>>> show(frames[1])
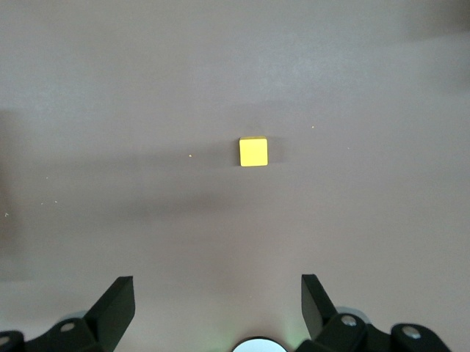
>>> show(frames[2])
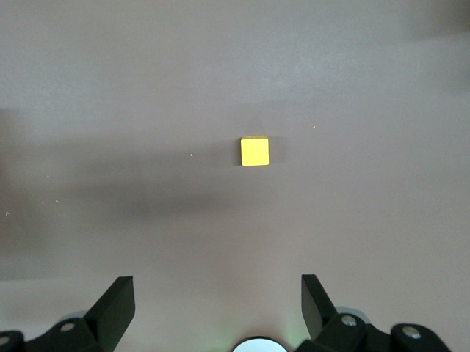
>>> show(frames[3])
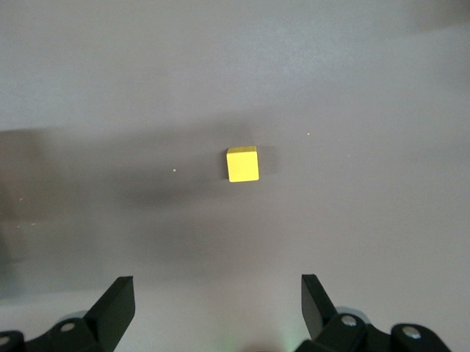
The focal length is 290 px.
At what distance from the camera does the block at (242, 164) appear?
About 46.4 cm.
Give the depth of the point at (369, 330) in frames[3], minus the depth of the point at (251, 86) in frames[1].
-43.1 cm.
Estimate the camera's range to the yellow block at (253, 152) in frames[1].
About 52.0 cm.
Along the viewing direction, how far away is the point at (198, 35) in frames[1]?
About 51.7 cm.
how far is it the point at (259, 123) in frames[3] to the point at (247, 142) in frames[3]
About 3.9 cm.
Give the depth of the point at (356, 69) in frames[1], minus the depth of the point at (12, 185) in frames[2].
-9.2 cm.
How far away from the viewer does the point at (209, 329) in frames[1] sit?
About 67.9 cm.
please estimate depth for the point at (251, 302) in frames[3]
About 60.2 cm.
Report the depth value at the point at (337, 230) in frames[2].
About 59.8 cm.
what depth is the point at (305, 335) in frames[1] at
About 67.0 cm.
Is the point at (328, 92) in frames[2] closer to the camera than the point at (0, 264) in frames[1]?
Yep.
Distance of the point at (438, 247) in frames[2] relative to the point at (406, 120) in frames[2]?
About 28.4 cm.
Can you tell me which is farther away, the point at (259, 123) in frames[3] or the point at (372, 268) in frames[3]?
The point at (372, 268) in frames[3].
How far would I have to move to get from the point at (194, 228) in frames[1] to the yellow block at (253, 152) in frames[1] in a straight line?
About 22.0 cm.
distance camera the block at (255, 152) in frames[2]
About 51.9 cm.
